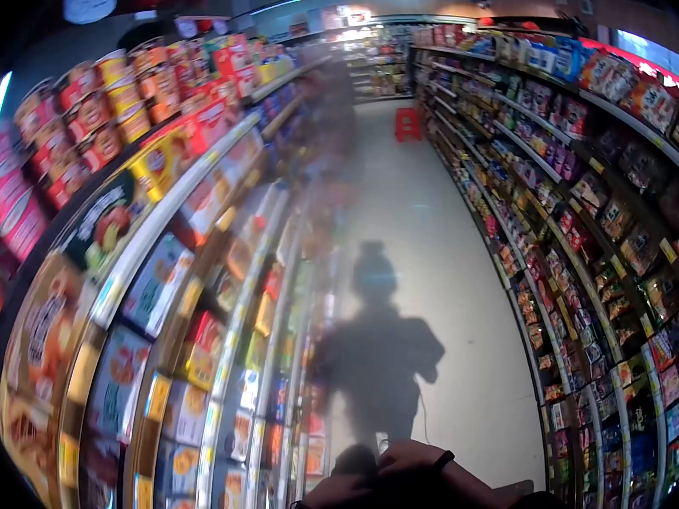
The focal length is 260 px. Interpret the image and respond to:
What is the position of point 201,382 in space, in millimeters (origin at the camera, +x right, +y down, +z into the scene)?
(-327, 297, 493)

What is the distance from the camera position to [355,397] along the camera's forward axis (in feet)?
4.889

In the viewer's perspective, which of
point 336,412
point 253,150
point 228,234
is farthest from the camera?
point 336,412

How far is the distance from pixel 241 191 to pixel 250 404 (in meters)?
0.676

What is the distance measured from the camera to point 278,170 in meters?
1.084

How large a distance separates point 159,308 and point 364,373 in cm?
145.9

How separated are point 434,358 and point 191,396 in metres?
2.063

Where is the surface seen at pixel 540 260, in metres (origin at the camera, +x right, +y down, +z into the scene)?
(1.174, 0.036, 1.193)

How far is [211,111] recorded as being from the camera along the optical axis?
0.585 metres

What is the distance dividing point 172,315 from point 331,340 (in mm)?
1132

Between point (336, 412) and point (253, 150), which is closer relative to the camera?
point (253, 150)

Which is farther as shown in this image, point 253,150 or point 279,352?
point 279,352

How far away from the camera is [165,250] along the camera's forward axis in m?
0.479

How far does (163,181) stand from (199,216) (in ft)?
0.500

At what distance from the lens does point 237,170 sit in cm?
74.5

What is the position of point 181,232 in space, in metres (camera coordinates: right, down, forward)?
(-0.372, -0.052, 0.532)

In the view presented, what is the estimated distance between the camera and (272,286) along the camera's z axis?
98.3 cm

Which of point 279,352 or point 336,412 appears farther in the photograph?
point 336,412

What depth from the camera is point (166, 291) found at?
1.511 ft

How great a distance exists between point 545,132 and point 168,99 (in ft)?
5.705

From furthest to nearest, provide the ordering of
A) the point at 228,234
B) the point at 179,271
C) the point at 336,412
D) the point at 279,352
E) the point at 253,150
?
1. the point at 336,412
2. the point at 279,352
3. the point at 253,150
4. the point at 228,234
5. the point at 179,271

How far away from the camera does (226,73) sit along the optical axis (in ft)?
2.373

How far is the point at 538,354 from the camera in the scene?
1142 millimetres
